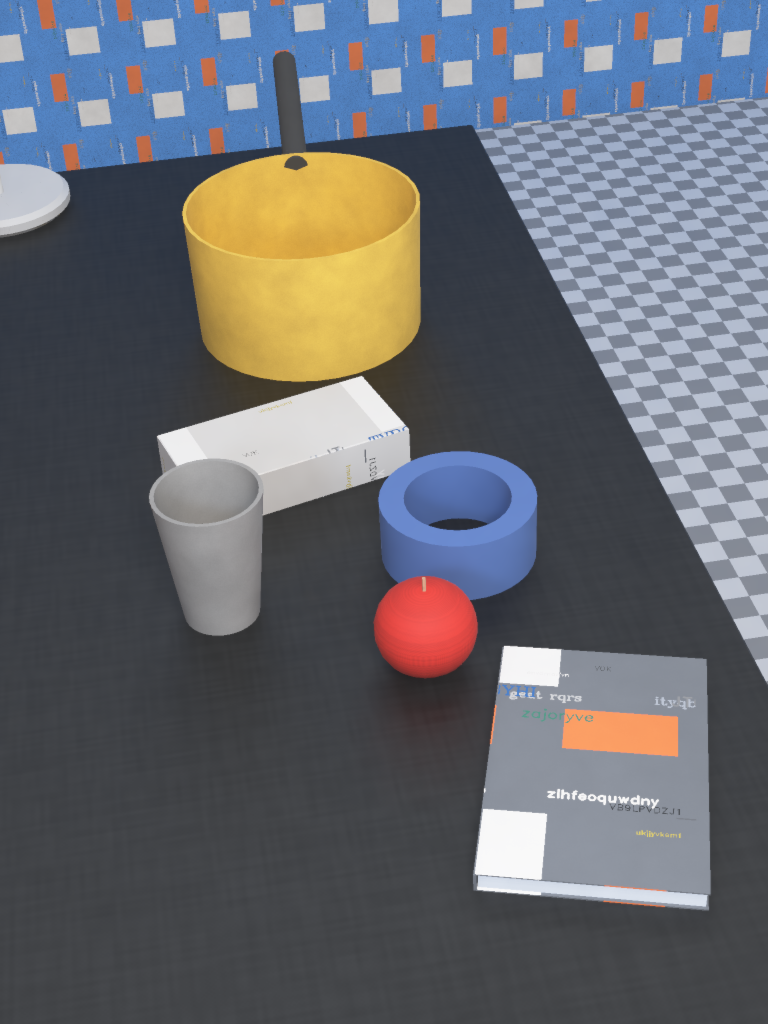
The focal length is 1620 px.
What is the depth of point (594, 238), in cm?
331.4
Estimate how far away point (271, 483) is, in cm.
120.0
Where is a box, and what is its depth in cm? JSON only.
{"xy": [301, 442], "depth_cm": 122.0}
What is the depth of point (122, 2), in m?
3.450
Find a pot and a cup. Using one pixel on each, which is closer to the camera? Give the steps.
Pot: pixel (305, 220), depth: about 148.1 cm
Cup: pixel (216, 549), depth: about 105.2 cm
Depths: 105.2 < 148.1
Closer: cup
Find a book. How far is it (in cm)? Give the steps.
Location: (598, 779)
Edges: (487, 766), (708, 785)
Span in pixels = sqrt((708 - 487)^2 + (785 - 766)^2) = 222 px
Actual span: about 13.1 cm
Depth = focal length * actual span / span in pixels = 1620 * 13.1 / 222 = 95.6 cm
